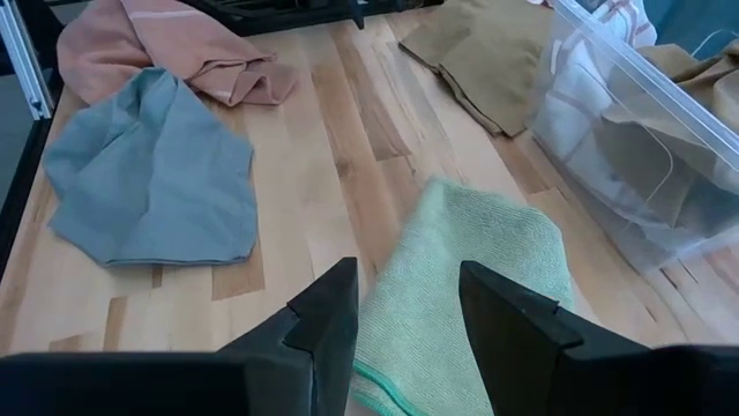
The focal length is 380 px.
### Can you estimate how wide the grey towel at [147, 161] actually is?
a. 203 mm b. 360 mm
a. 203 mm

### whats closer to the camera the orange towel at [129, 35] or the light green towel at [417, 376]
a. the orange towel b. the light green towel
b. the light green towel

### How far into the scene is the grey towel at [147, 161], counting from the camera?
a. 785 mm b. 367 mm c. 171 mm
b. 367 mm

